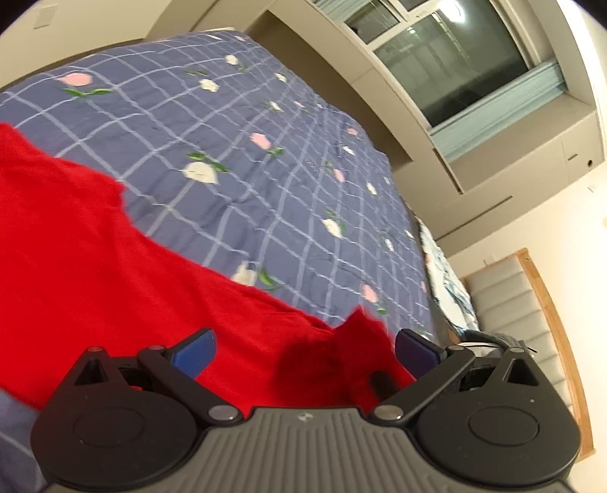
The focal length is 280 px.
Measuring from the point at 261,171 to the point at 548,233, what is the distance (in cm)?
224.8

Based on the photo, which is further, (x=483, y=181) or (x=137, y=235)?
(x=483, y=181)

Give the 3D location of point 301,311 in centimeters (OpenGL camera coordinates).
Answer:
(-0.7, -5.8, -33.7)

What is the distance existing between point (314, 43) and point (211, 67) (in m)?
1.11

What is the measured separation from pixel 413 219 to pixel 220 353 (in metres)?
1.34

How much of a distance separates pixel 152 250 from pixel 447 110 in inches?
105.67

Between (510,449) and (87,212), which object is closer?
(510,449)

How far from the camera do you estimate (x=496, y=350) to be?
31.51 inches

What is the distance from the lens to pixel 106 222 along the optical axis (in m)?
0.19

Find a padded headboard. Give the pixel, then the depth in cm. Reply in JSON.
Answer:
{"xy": [531, 322], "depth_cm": 124.0}

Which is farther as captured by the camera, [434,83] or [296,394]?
[434,83]

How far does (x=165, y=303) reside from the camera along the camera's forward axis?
21.0cm

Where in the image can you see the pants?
(360,334)

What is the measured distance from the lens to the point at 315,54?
1.39 meters

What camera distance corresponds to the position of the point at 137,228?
228mm

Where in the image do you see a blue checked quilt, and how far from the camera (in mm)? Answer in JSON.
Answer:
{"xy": [247, 152], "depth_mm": 432}

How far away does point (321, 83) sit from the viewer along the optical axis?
1.53 metres

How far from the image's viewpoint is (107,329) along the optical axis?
162 mm

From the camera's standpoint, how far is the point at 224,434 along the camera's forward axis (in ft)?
0.17

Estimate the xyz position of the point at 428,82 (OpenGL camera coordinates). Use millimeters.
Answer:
(1047, 1569, -1902)
